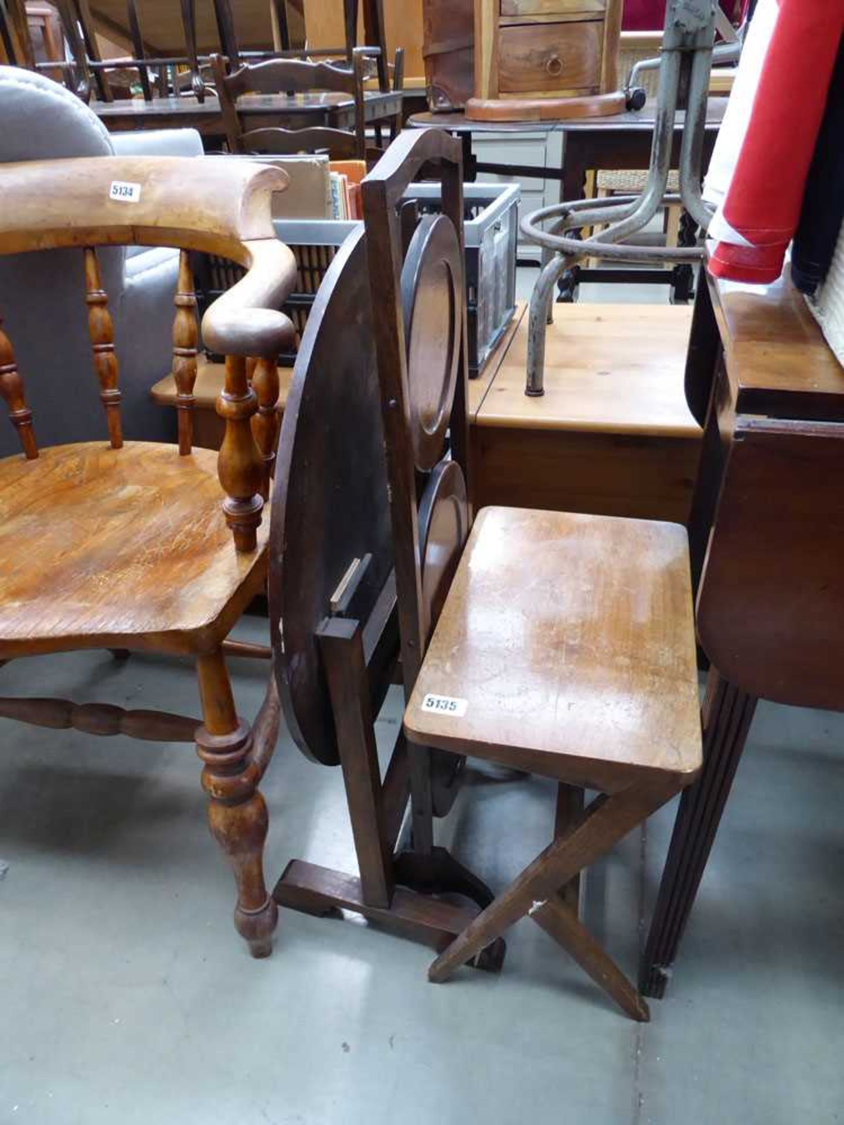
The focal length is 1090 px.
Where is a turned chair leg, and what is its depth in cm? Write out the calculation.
Pixel: (235, 801)
Edges: (211, 653), (262, 956)
Size in the image = √((262 − 211)² + (956 − 653)²) = 307 px
Actual size ≈ 38.0 cm
Distance = focal length × actual size / size in the image = 1090 × 38.0 / 307 = 134.9 cm
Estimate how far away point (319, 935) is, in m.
1.468
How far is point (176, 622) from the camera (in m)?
1.230
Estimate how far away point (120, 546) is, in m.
1.379
